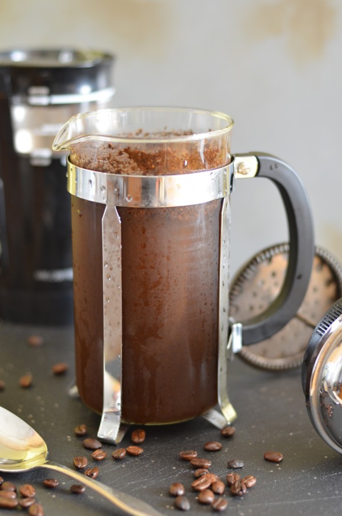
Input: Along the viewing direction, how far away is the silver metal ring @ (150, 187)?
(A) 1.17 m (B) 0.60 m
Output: B
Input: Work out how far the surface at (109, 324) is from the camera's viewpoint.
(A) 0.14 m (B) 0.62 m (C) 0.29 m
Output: B
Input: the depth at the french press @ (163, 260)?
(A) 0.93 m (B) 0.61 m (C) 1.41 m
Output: B
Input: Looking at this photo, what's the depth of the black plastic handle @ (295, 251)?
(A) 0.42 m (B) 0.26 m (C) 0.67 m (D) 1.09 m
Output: C
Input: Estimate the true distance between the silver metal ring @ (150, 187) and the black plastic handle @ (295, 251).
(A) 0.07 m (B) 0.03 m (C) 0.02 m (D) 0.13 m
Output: D
